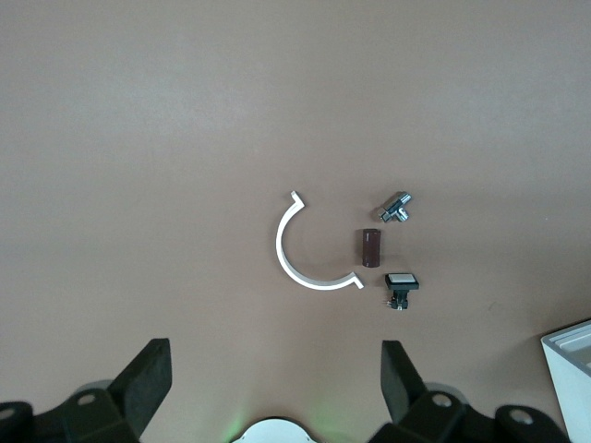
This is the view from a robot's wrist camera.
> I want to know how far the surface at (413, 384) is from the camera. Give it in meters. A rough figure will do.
It's roughly 0.12 m from the lens.
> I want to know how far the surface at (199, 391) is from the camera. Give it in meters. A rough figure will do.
It's roughly 0.68 m from the lens.
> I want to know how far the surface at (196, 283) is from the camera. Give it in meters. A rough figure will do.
It's roughly 0.63 m from the lens.
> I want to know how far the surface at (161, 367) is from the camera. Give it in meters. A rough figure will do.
It's roughly 0.14 m from the lens.
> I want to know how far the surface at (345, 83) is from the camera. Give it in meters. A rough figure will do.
It's roughly 0.56 m from the lens.
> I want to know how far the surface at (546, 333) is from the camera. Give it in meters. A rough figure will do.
It's roughly 0.65 m from the lens.
